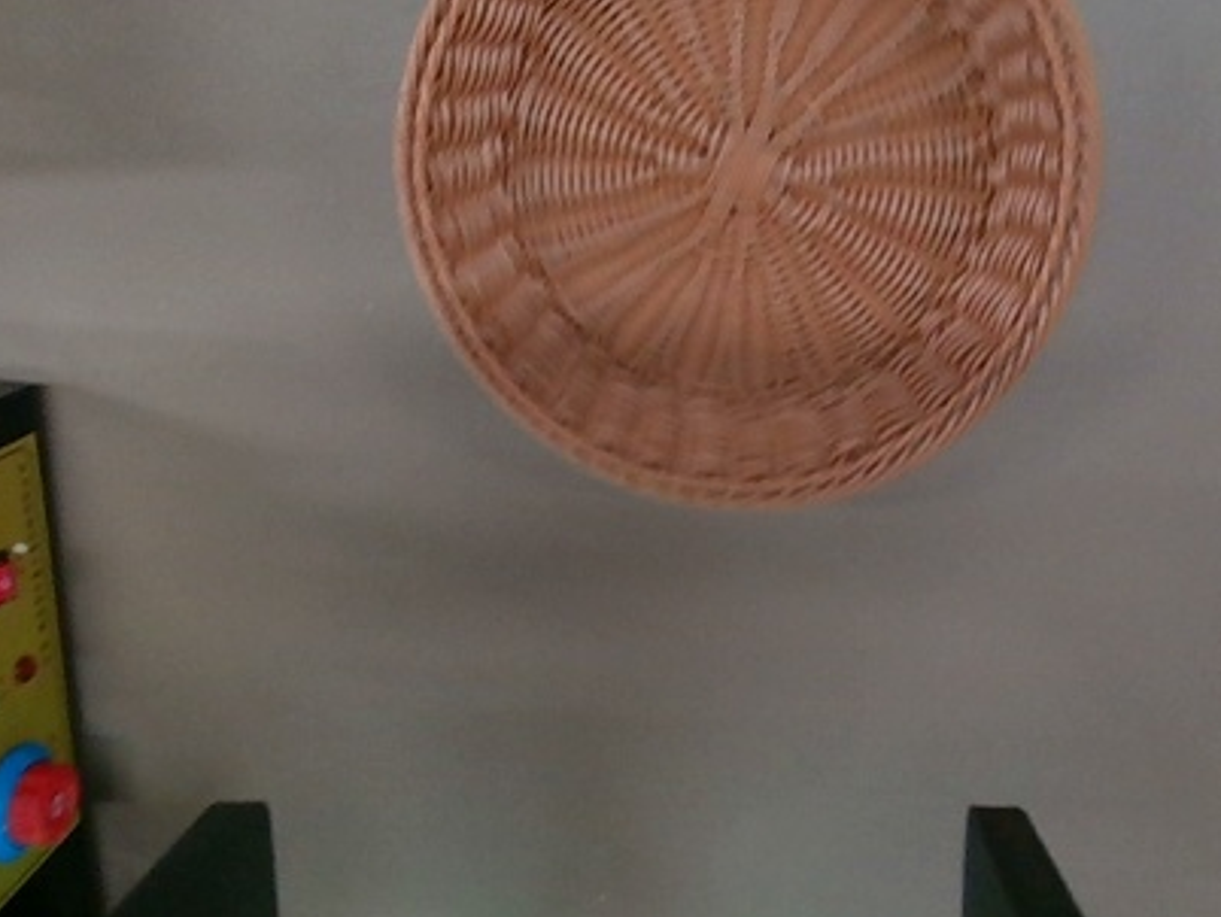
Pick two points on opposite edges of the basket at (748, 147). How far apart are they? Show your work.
True span ≈ 29.1 cm
Opposite edges: (396, 147), (1097, 147)
Apparent span = 1097 - 396 = 701 px
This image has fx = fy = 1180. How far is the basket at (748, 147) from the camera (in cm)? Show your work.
Depth = focal length · true span / apparent span = 1180 · 29.1 / 701 = 49.0 cm
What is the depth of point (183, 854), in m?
0.132
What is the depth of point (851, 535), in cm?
60.0
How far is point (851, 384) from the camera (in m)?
0.557
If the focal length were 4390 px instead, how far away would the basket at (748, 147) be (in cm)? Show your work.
Depth = focal length · true span / apparent span = 4390 · 29.1 / 701 = 182.2 cm
